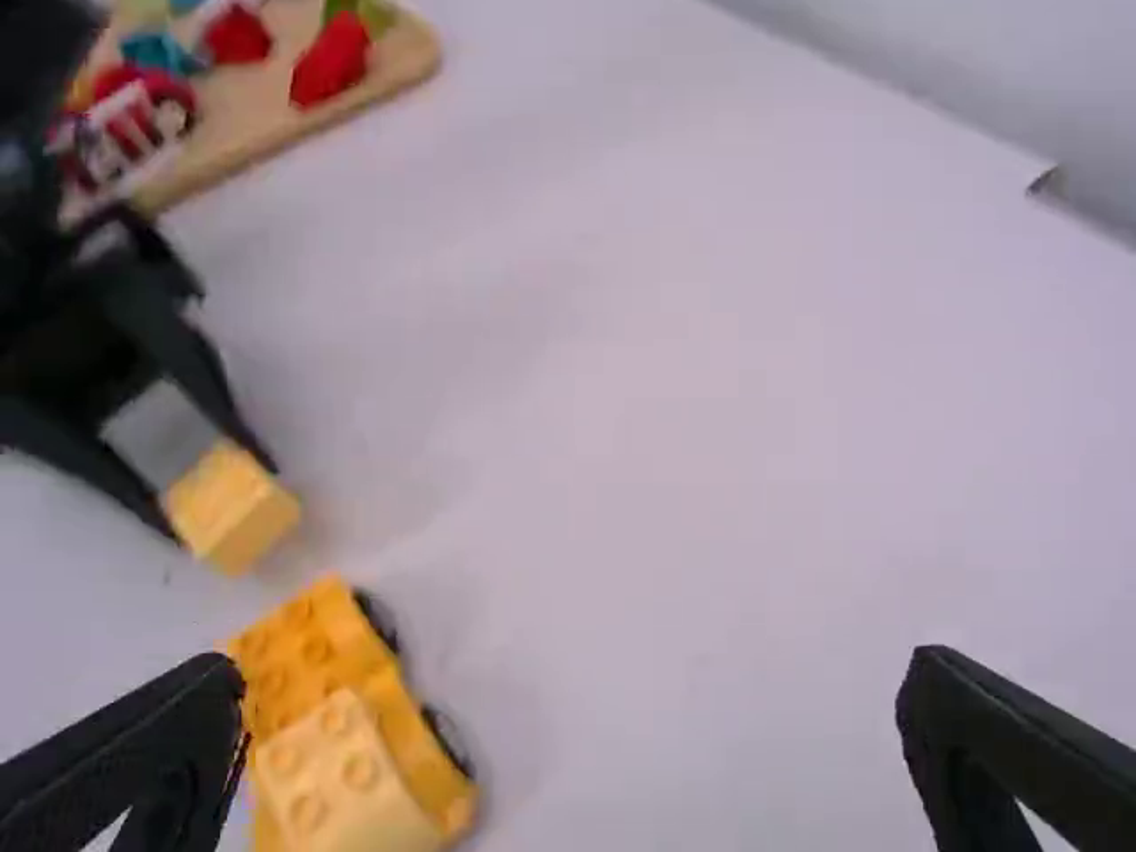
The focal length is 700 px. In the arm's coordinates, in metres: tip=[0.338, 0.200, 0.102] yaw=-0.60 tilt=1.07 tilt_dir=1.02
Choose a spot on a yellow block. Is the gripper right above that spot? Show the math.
Yellow block: pixel (226, 506)
Spot straight below the gripper: (620, 817)
Offset right in the image ≈ -0.121 m
Offset up in the image ≈ 0.085 m
Image right, in the arm's axes = (cos(yaw), sin(yaw)) = (cos(-0.60), sin(-0.60)) = (0.825, -0.565)
Image up, in the arm's axes = (-sin(yaw), cos(yaw)) = (0.565, 0.825)
Move = offset right × image right + offset up × image up = -0.121 × (0.825, -0.565) + 0.085 × (0.565, 0.825) = (-0.052, 0.138) m
Goal = tip + move = (0.338, 0.200) + (-0.052, 0.138) = (0.286, 0.338) m
Length of the move = √((-0.052)² + 0.138²) = 0.147 m
Lined up (within 0.02 m)? 0.147 ≥ 0.02, so no
